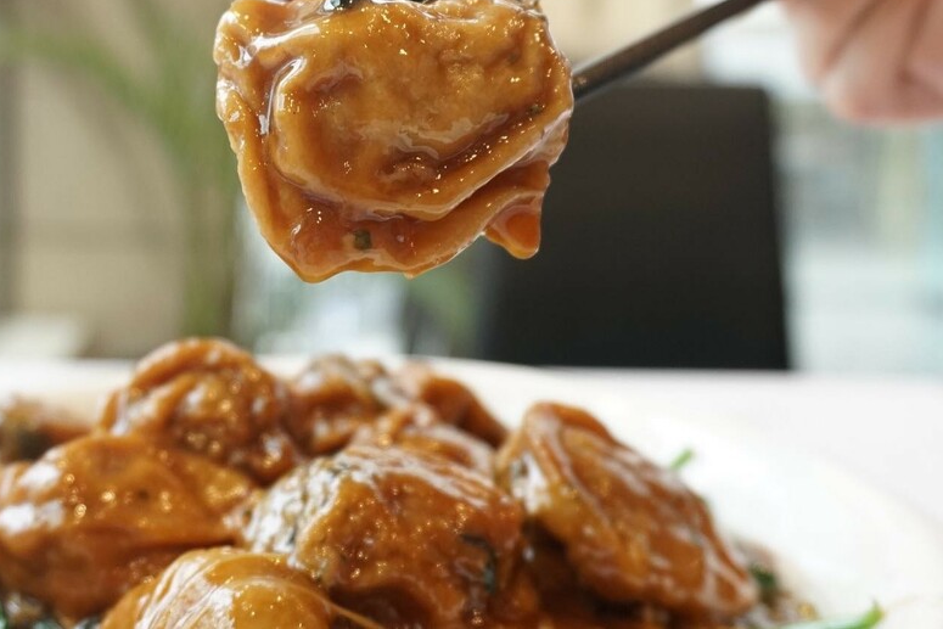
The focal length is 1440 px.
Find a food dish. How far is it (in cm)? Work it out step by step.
Pixel: (392, 125)
Edge pixels: (222, 118), (565, 130)
Size in the image = sqrt((565 - 222)**2 + (130 - 118)**2) = 343 px
True size ~ 5.9 cm
Depth = focal length * true size / size in the image = 1440 * 5.9 / 343 = 24.8 cm
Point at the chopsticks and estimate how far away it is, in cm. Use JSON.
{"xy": [683, 32], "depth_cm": 28.7}
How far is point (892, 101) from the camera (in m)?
0.397
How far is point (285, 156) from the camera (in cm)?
24.1
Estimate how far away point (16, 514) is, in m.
0.280
